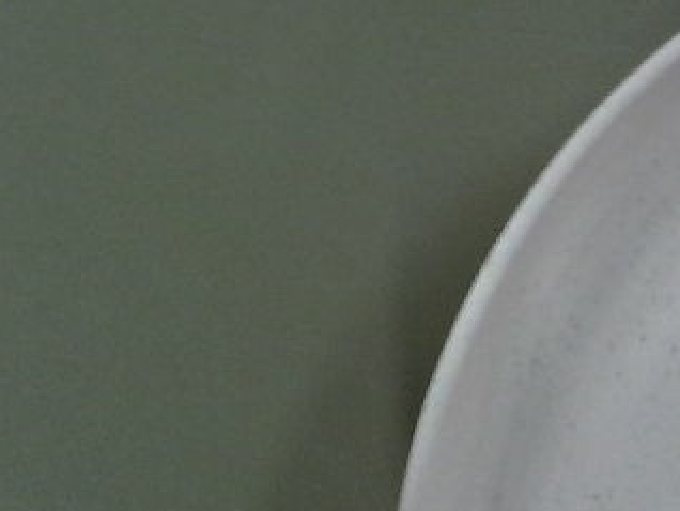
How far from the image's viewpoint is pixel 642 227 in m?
0.164

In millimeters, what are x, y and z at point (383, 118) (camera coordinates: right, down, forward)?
(8, -24, 174)

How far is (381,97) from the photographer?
0.174 metres

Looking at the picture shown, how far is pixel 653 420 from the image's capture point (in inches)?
6.69

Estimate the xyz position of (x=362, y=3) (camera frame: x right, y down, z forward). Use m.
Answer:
(0.004, -0.045, 0.174)

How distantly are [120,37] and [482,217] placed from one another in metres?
0.070

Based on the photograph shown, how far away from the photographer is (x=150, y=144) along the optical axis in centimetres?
17.1

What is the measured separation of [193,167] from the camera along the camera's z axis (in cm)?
17.1

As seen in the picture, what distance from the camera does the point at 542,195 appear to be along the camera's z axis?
149 millimetres

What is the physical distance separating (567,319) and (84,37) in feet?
0.310

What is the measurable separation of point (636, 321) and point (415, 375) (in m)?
0.039

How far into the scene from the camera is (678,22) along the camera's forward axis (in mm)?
179

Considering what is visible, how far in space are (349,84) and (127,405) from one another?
0.067 m

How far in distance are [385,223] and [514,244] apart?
0.031m

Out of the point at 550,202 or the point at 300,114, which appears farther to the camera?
the point at 300,114

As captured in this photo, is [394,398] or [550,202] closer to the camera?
[550,202]

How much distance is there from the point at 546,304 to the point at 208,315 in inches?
2.25

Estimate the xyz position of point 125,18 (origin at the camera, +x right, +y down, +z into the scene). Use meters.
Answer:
(-0.037, -0.041, 0.170)

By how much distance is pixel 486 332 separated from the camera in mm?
154

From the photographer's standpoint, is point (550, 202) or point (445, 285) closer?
point (550, 202)

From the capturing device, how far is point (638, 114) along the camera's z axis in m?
0.152
